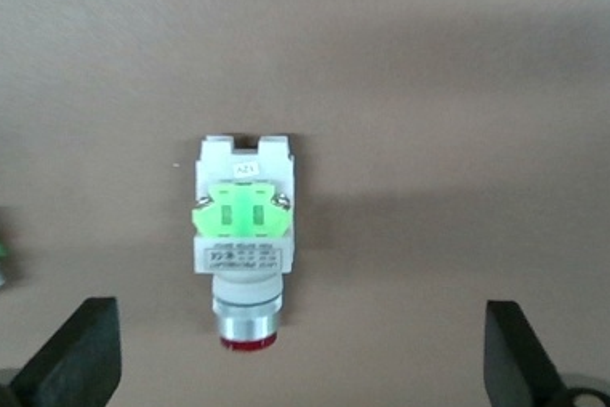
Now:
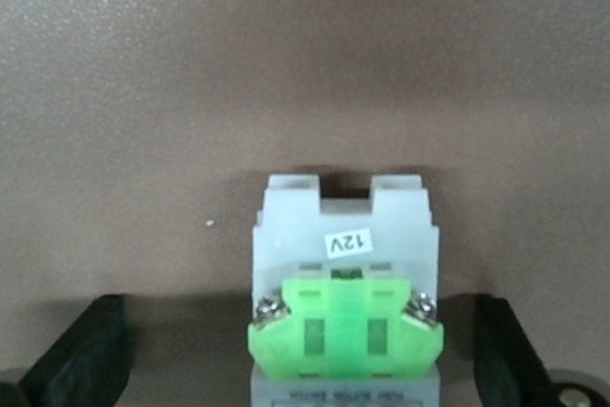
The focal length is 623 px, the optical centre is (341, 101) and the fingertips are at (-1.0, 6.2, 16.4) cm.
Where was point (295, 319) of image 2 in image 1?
[216, 205]
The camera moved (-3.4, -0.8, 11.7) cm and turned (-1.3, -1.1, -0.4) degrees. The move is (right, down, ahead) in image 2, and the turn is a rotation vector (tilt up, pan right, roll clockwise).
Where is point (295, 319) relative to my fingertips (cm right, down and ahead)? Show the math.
In image 1: (216, 205)
Lens distortion: small
Without the rotation = (216, 205) rotated by (1.3, 1.1, 0.4) degrees = (228, 189)
Parallax in y = 189 - 319 = -130 px
Pixels from centre = 189 - 101 = 88 px
Depth = (focal length * move down - pixels from centre * move ahead) / parallax = (623 * (-0.8) - 88 * 11.7) / (-130) = (-498.4 - 1029.6) / (-130) = -1528 / (-130) = 11.8 cm
Right of the camera = (x - centre x) * depth / focal length = (295 - 341) * 11.8 / 623 = -0.9 cm
Down from the camera = (y - centre y) * depth / focal length = (319 - 101) * 11.8 / 623 = 4.1 cm
Offset = (right, down, depth) - fingertips = (-0.9, 4.1, 11.8) - (-1.0, 6.2, 16.4) = (0.1, -2.1, -4.6) cm
Would the fingertips close on that exact spot? no
